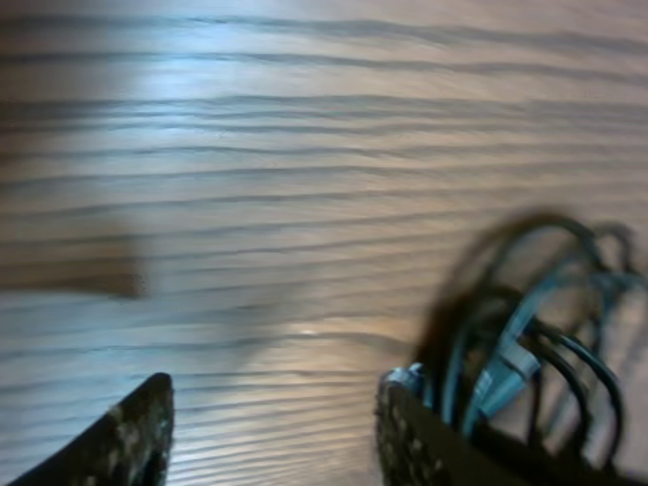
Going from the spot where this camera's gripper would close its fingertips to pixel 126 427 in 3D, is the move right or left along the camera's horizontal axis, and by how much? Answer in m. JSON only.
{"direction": "left", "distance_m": 0.021}

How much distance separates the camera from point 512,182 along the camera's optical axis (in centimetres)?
15.8

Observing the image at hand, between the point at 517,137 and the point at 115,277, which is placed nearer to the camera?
the point at 115,277

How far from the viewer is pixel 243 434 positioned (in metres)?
0.141

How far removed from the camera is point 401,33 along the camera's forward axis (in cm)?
11.6

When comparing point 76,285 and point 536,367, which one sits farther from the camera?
point 536,367

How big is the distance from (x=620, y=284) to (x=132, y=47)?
9.30 inches

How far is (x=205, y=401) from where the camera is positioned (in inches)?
5.06

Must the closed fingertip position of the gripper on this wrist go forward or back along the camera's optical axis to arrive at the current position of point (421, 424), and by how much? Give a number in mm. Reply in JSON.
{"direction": "back", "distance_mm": 22}

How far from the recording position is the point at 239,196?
0.110 metres

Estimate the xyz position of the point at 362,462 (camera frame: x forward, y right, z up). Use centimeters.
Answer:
(17.9, 1.5, -8.9)

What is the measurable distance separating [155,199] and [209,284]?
2.8cm

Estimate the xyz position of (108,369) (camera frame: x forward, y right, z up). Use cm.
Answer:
(10.9, -5.6, -3.3)

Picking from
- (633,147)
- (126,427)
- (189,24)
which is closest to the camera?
(126,427)

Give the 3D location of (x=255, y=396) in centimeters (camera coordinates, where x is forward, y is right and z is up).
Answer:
(13.8, -2.2, -4.9)

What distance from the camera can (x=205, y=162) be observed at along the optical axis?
0.336ft

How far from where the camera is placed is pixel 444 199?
0.478 feet

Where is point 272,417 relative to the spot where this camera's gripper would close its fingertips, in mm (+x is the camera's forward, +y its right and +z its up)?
(50, -7, -24)

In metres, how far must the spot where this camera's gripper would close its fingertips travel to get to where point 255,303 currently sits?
0.035

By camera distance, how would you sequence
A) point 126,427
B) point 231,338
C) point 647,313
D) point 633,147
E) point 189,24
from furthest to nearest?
point 647,313 > point 633,147 > point 231,338 > point 189,24 > point 126,427

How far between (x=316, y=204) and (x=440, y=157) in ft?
0.144

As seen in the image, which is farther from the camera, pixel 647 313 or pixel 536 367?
pixel 647 313

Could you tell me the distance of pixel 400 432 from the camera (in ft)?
0.259

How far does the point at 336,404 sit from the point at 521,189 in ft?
0.331

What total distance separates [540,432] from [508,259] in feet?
0.401

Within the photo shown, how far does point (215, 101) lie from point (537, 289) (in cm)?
15.6

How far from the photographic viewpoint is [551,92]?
5.96 inches
